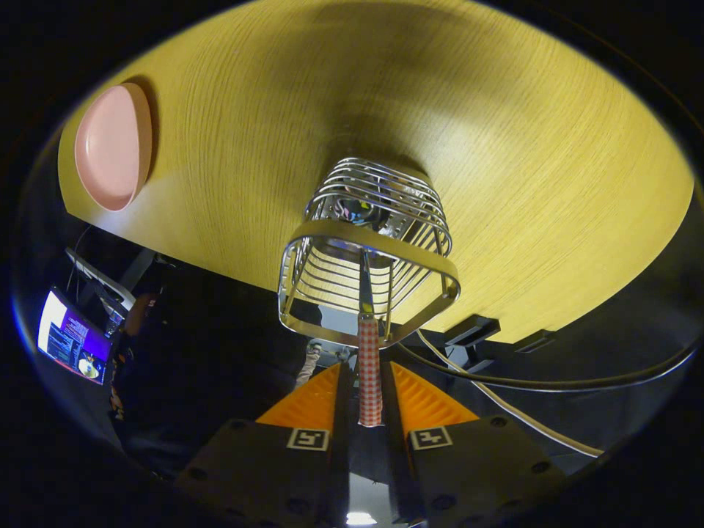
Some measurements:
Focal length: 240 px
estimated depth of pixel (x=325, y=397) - 9 cm
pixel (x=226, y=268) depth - 30 cm
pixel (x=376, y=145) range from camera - 14 cm
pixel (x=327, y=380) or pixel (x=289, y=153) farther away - pixel (x=289, y=153)
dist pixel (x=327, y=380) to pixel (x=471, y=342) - 30 cm
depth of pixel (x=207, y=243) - 26 cm
